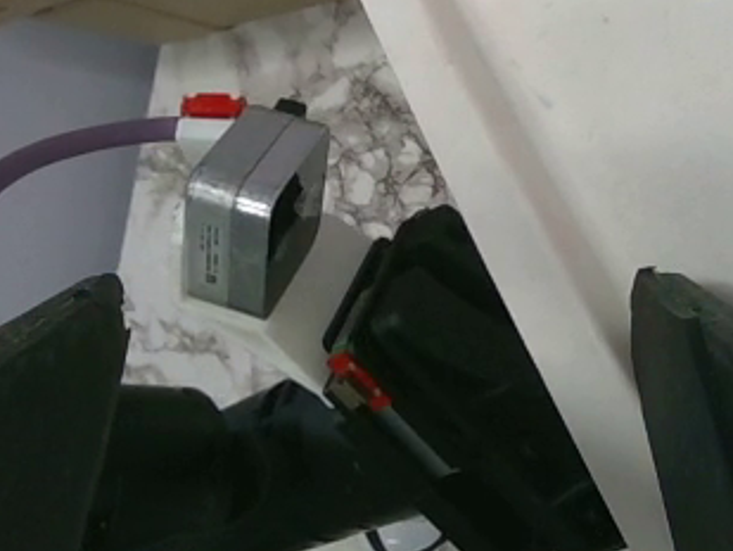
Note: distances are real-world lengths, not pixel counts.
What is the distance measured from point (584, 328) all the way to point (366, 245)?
142mm

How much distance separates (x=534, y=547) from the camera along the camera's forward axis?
0.274 metres

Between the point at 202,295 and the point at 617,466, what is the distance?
0.131 meters

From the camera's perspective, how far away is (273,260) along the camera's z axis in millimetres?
238

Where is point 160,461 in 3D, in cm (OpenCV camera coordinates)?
(-5.9, 5.3, 27.9)

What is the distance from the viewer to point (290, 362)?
0.819 ft

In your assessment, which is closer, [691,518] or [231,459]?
[691,518]

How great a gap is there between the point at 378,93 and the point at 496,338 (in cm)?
34.7

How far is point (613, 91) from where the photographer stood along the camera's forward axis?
0.518ft

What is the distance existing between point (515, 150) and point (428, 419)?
106mm

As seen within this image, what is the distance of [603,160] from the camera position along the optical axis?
15.9cm

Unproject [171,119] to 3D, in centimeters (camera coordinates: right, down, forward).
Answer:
(-5.7, -4.6, 27.4)

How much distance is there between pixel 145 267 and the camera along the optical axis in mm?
775

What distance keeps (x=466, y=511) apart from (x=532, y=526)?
0.067 feet

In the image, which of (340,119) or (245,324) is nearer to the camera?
(245,324)

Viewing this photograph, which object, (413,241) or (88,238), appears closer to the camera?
(413,241)

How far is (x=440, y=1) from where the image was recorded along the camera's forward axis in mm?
185

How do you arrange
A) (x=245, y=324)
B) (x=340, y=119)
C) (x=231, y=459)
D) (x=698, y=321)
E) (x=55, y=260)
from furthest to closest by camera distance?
1. (x=55, y=260)
2. (x=340, y=119)
3. (x=231, y=459)
4. (x=245, y=324)
5. (x=698, y=321)

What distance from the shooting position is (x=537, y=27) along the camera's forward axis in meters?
0.171

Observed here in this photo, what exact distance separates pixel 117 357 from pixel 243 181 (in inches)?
3.34

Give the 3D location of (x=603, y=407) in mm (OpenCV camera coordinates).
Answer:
(37, 20, 146)

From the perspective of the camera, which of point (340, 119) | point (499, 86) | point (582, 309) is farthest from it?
point (340, 119)

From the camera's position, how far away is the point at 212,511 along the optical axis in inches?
11.70
